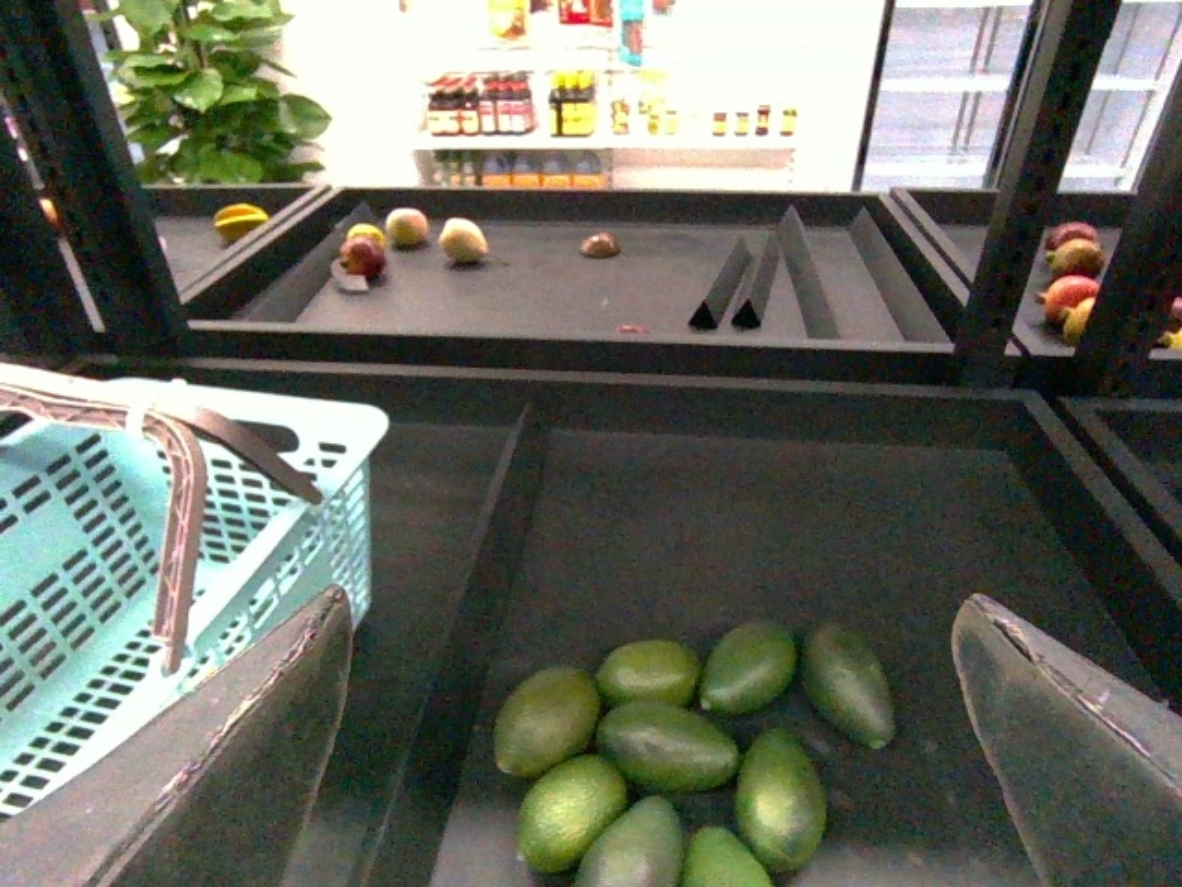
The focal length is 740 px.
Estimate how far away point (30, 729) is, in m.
0.554
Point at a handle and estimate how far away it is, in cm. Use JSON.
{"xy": [47, 396], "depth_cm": 40.1}
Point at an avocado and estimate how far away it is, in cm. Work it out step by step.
Position in the image: (662, 747)
Endpoints: (601, 724), (732, 774)
Size in pixels = √((732 - 601)² + (774 - 724)²) = 140 px
Actual size ≈ 9.6 cm
Distance from the camera = focal length × actual size / size in pixels = 740 × 9.6 / 140 = 50.7 cm
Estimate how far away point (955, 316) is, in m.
1.014
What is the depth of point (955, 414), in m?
0.842
